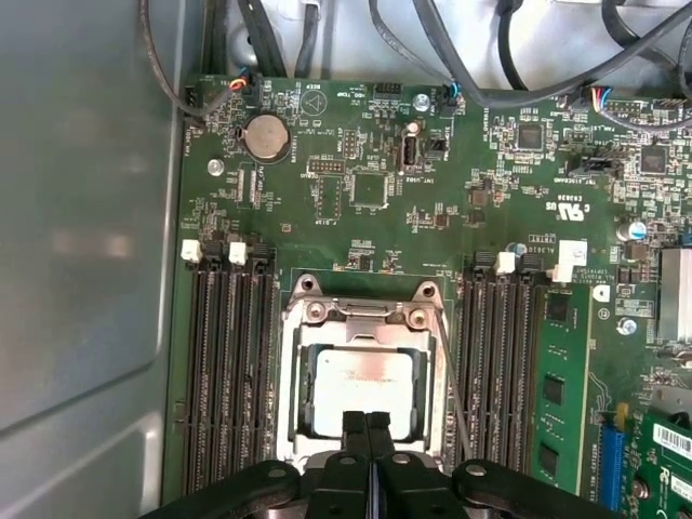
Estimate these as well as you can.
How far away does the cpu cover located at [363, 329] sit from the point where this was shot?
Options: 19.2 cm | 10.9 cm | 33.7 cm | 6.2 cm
19.2 cm
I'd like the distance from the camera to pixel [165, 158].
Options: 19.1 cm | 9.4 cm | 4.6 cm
19.1 cm
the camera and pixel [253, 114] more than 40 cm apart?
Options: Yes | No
No
